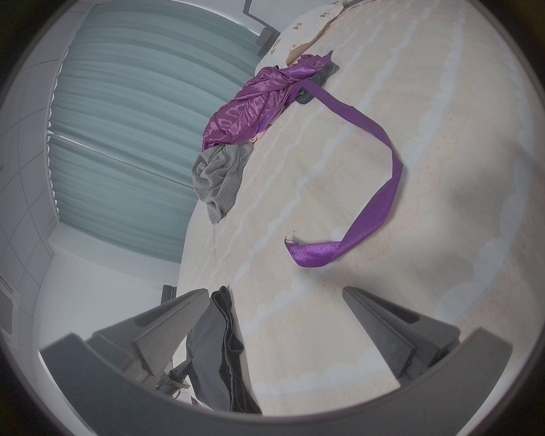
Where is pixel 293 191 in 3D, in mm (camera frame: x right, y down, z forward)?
(25, -31, 166)

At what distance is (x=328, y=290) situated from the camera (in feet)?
0.318

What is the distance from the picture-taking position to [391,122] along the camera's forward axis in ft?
0.285

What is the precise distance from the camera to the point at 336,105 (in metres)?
0.143

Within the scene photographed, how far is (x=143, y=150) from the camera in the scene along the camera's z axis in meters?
1.142

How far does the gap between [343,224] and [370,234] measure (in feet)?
0.081

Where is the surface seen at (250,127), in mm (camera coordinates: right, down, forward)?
(-55, -229, 331)

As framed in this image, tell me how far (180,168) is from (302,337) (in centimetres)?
178.6

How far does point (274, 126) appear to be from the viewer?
290mm

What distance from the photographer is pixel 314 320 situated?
0.096 meters

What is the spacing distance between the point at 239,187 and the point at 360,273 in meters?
0.310

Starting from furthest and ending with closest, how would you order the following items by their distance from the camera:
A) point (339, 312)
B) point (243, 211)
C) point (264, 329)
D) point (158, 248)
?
1. point (158, 248)
2. point (243, 211)
3. point (264, 329)
4. point (339, 312)

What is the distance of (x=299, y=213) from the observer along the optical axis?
0.484 feet

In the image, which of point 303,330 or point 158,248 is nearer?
point 303,330

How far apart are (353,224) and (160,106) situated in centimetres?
173.3

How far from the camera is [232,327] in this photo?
178mm

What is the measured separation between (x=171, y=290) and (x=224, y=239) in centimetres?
259.7

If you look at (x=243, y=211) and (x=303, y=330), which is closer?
(x=303, y=330)

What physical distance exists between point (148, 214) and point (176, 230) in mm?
457

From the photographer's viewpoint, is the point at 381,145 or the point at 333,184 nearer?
the point at 381,145

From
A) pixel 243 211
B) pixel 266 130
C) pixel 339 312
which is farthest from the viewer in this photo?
pixel 266 130

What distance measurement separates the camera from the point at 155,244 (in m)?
1.983

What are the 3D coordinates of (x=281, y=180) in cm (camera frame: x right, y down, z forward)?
(1.2, -5.1, 19.6)
